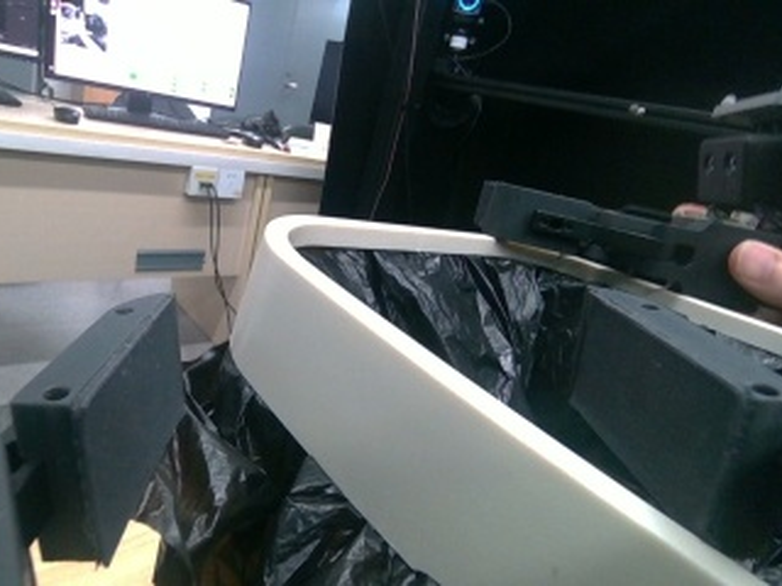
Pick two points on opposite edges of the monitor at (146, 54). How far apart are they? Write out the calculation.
Real span ~ 63.6 cm
Edges: (45, 54), (243, 54)
Span in pixels = 243 - 45 = 198 px
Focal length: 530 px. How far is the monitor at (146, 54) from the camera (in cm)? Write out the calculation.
Distance from the camera = focal length * real span / span in pixels = 530 * 63.6 / 198 = 170.2 cm
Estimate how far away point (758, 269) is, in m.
0.209
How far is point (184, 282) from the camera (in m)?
2.142
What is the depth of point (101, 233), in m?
1.461
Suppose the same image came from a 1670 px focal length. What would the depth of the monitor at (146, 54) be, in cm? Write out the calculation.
Distance from the camera = focal length * real span / span in pixels = 1670 * 63.6 / 198 = 536.4 cm
